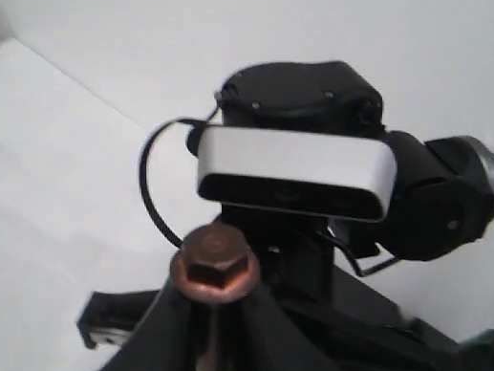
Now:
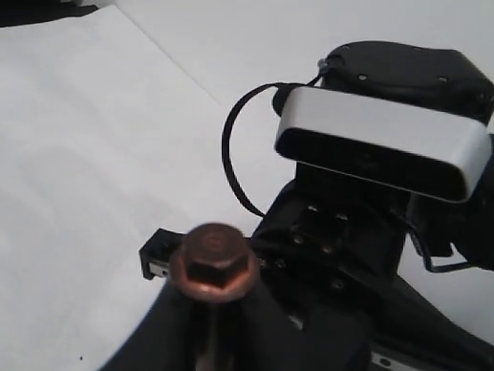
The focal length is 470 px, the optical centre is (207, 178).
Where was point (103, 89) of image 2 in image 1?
[14, 127]
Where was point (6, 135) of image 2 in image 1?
out of view
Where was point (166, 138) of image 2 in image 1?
[89, 167]
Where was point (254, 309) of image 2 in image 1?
on the gripper
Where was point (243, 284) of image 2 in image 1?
on the gripper
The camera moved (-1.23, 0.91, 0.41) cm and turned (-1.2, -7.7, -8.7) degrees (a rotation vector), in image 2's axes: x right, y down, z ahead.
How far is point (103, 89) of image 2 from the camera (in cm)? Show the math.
In image 1: (14, 127)
Lens distortion: small
With the camera's turn undone = (14, 127) rotated by (1.2, 7.7, 8.7) degrees = (94, 97)
Shift in x = 94 - 103 = -9 px, too small to triangulate
Estimated depth ≈ 62.2 cm
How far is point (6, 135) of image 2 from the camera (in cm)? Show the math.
In image 1: out of view, so can't triangulate
Estimated depth ≈ 46.6 cm
